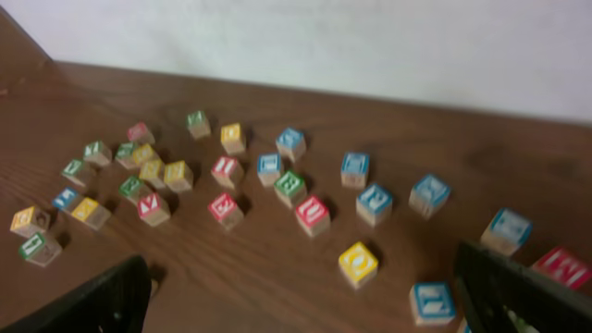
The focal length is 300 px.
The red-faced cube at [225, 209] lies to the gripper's left.
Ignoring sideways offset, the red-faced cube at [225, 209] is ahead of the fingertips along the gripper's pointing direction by 245 mm.
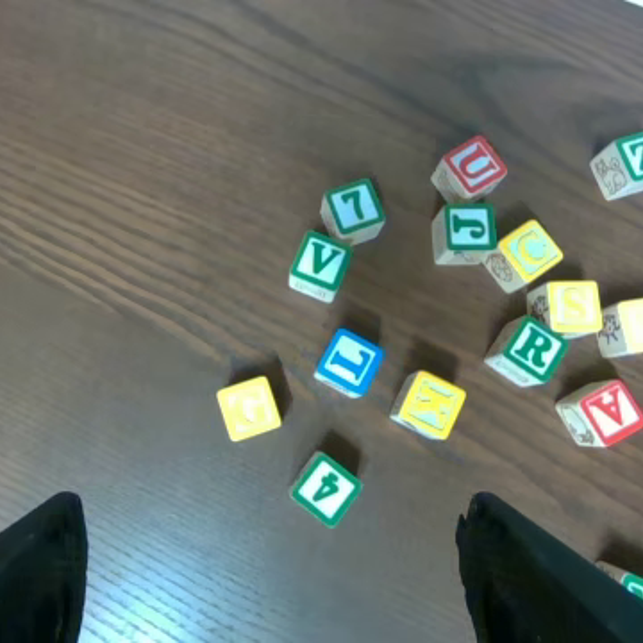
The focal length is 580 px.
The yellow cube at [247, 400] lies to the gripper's left.
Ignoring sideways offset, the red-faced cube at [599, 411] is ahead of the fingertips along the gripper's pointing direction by 201 mm.
